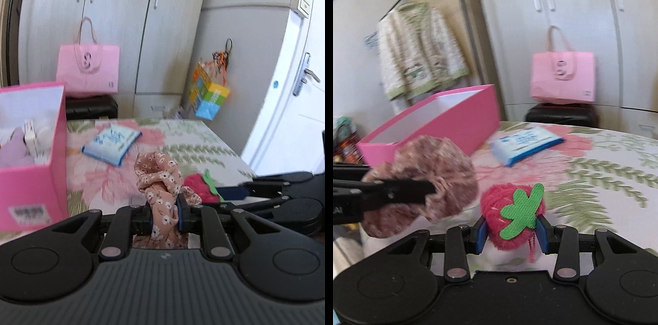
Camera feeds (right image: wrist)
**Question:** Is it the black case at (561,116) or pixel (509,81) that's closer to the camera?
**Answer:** the black case at (561,116)

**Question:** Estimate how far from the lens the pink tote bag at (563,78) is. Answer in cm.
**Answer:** 78.5cm

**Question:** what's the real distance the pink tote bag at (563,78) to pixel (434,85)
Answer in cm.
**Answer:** 73.9cm

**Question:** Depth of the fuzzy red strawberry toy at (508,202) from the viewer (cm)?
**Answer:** 13.6cm

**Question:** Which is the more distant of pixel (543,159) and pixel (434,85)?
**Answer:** pixel (434,85)

